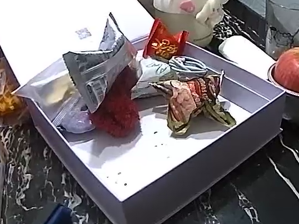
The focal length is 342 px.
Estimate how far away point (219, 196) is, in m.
0.33
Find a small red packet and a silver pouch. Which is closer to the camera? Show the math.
Small red packet: pixel (167, 45), depth ≈ 43.8 cm
Silver pouch: pixel (97, 67), depth ≈ 33.8 cm
Comparison: 33.8 < 43.8
Closer to the camera: silver pouch
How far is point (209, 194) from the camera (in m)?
0.33
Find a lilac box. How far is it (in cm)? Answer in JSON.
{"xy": [180, 178], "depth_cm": 29.3}
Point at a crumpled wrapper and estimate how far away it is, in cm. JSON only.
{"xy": [197, 103], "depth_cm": 37.7}
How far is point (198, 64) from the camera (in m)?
0.43
